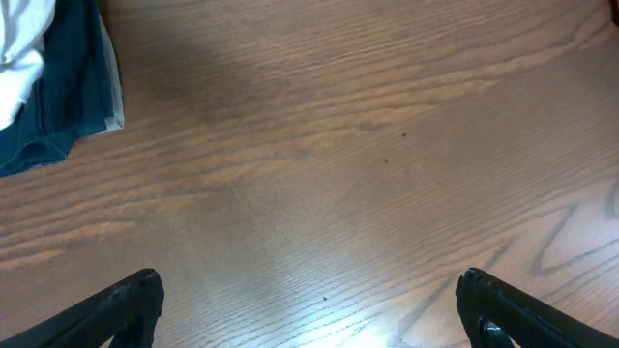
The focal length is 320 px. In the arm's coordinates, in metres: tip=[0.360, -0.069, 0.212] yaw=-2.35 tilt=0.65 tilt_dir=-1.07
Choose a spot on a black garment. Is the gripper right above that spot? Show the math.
Black garment: at (63, 114)
Going straight down, the gripper lands at: (262, 244)
Offset right in the picture ≈ -0.156 m
Offset up in the picture ≈ 0.099 m
Picture right, in the arm's axes = (cos(yaw), sin(yaw)) = (cos(-2.35), sin(-2.35)) = (-0.703, -0.711)
Picture up, in the arm's axes = (-sin(yaw), cos(yaw)) = (0.711, -0.703)
Move = offset right × picture right + offset up × picture up = -0.156 × (-0.703, -0.711) + 0.099 × (0.711, -0.703) = (0.180, 0.041) m
Target = tip + move = (0.360, -0.069) + (0.180, 0.041) = (0.540, -0.028) m
Distance to move = √(0.180² + 0.041²) = 0.185 m
Lined up (within 0.02 m)? 0.185 ≥ 0.02, so no
